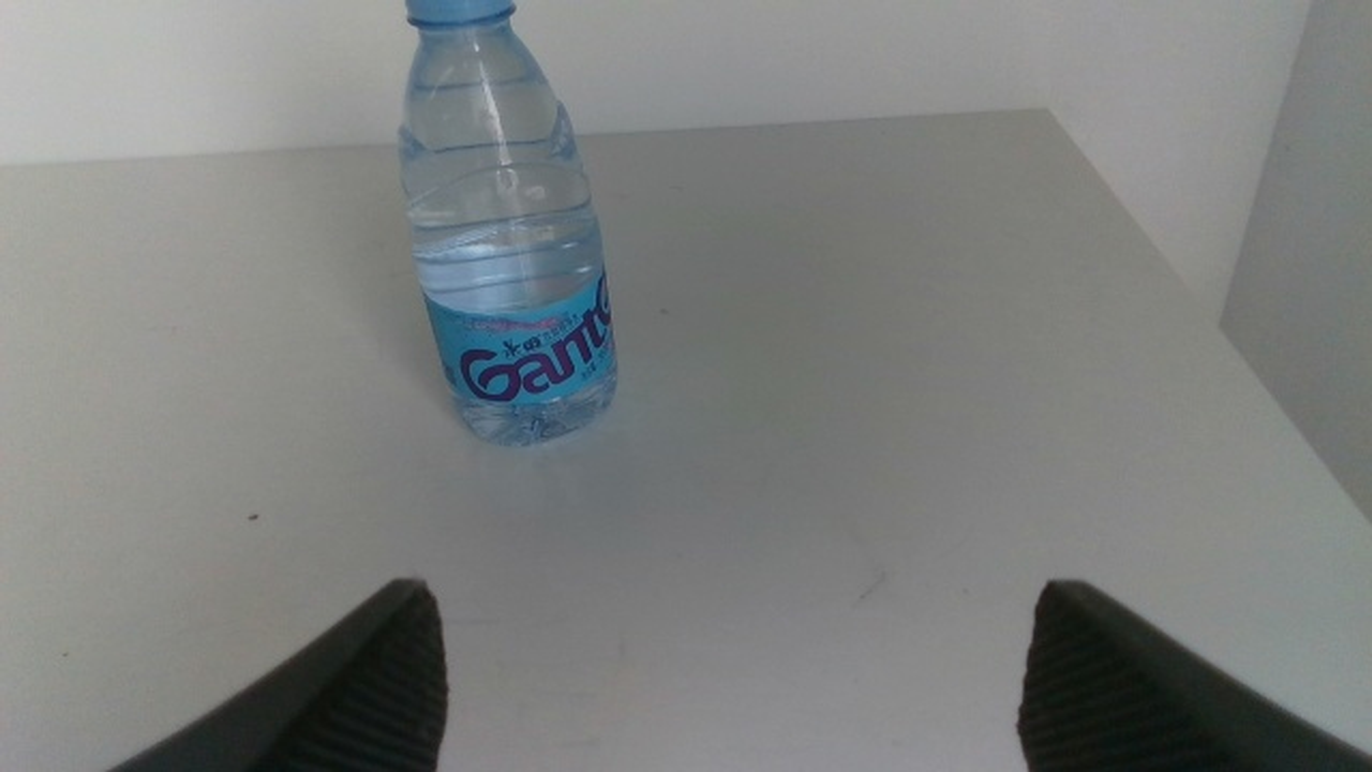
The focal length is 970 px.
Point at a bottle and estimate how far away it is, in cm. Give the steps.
Position in the image: (494, 179)
Edges: (412, 231), (590, 204)
Apparent span = √((590 - 412)² + (231 - 204)²) = 180 px
Physical span ≈ 6.0 cm
Distance from the camera = focal length · physical span / apparent span = 970 · 6.0 / 180 = 32.3 cm
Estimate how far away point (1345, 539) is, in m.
0.302
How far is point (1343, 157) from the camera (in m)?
0.572
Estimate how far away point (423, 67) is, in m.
0.308
